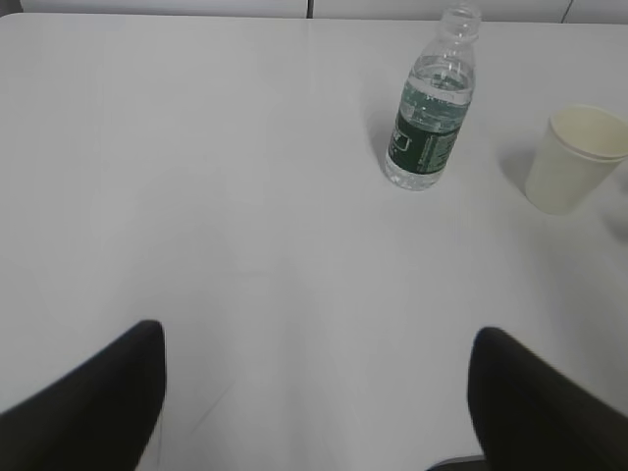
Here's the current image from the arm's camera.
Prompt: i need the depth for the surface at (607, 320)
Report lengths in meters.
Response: Roughly 0.40 meters.

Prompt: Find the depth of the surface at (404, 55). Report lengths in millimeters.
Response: Roughly 624 millimeters.

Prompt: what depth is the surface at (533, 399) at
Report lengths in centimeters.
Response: Roughly 9 centimeters.

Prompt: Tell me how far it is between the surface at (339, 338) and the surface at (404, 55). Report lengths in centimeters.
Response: Roughly 41 centimeters.

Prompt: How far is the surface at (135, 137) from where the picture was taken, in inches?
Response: Roughly 19 inches.

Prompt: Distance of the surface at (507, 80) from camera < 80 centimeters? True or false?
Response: True.

